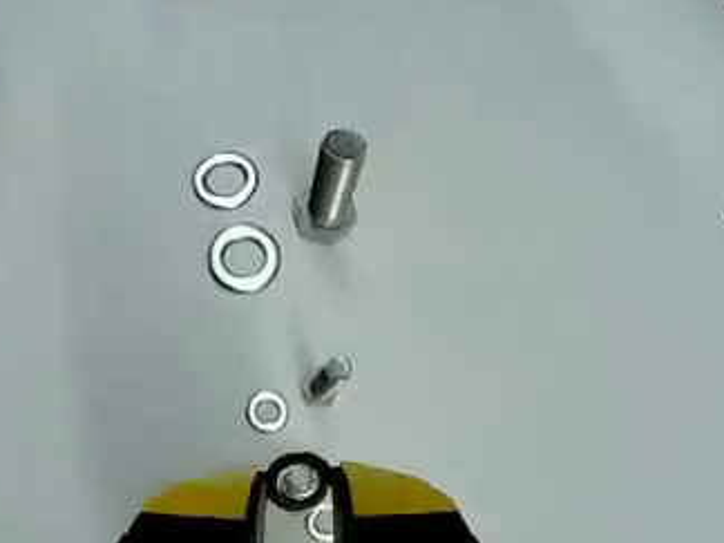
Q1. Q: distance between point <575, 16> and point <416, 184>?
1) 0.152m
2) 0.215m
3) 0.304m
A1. 3) 0.304m

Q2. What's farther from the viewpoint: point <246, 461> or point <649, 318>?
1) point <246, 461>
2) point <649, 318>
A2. 2) point <649, 318>

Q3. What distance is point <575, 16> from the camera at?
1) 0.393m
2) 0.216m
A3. 1) 0.393m

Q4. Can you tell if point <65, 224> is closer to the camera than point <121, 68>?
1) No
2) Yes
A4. 2) Yes

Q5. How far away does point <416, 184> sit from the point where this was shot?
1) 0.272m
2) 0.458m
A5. 1) 0.272m

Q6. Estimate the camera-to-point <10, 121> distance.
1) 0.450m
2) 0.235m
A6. 2) 0.235m

